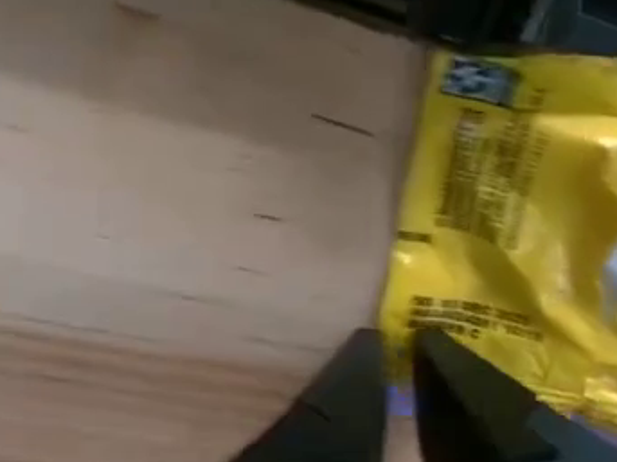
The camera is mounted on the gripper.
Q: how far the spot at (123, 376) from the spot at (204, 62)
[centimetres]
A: Approximately 5.5cm
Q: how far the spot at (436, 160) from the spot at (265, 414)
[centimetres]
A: Approximately 5.6cm
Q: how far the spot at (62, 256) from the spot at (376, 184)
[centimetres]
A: Approximately 5.4cm
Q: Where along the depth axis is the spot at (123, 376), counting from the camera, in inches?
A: Approximately 4.0in
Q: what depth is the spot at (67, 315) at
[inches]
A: Approximately 3.9in
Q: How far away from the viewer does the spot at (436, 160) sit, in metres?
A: Approximately 0.105m
